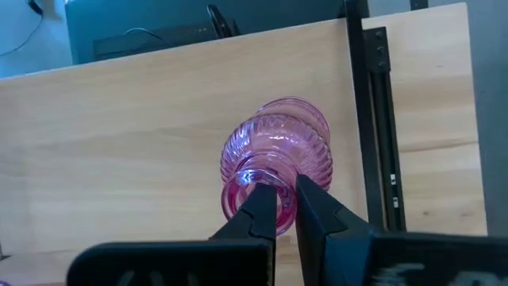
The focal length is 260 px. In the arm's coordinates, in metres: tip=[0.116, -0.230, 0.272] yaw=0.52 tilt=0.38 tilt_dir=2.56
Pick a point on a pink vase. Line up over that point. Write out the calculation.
Pink vase: pixel (278, 155)
Where the gripper would land: (297, 160)
Error right in the picture ≈ -0.004 m
Error up in the picture ≈ 0.014 m
Picture right, in the arm's axes = (cos(yaw), sin(yaw)) = (cos(0.52), sin(0.52)) = (0.868, 0.497)
Picture up, in the arm's axes = (-sin(yaw), cos(yaw)) = (-0.497, 0.868)
Move = error right · picture right + error up · picture up = -0.004 · (0.868, 0.497) + 0.014 · (-0.497, 0.868) = (-0.010, 0.010) m
New position = tip + move = (0.116, -0.230) + (-0.010, 0.010) = (0.106, -0.220) m
Length of the move = √((-0.010)² + 0.010²) = 0.014 m
Lined up before the move (within 0.02 m)? 0.014 < 0.02, so yes
